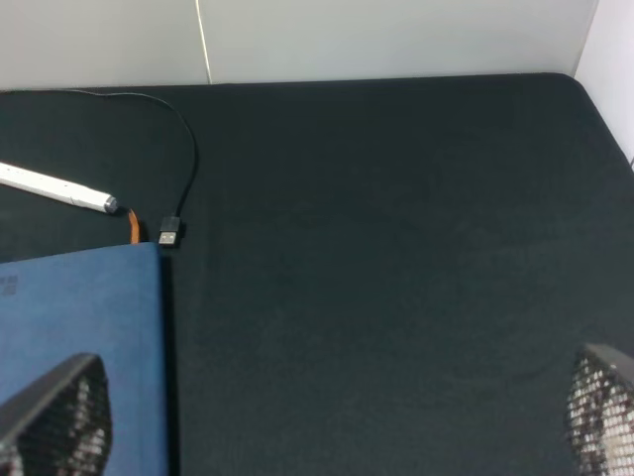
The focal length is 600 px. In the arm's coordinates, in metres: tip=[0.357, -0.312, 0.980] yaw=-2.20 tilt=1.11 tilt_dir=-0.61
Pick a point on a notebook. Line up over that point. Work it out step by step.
Notebook: pixel (79, 308)
Going straight down, the gripper lands: below the image
Gap right in the image ~ -0.169 m
Gap up in the image ~ 0.174 m
Image right, in the arm's axes = (cos(yaw), sin(yaw)) = (cos(-2.20), sin(-2.20)) = (-0.589, -0.808)
Image up, in the arm's axes = (-sin(yaw), cos(yaw)) = (0.808, -0.589)
Move = gap right * image right + gap up * image up = -0.169 * (-0.589, -0.808) + 0.174 * (0.808, -0.589) = (0.240, 0.034) m
Target = tip + move = (0.357, -0.312) + (0.240, 0.034) = (0.597, -0.278) m
Length of the move = sqrt(0.240**2 + 0.034**2) = 0.242 m
Lined up before moving (within 0.02 m)? 0.242 >= 0.02, so no
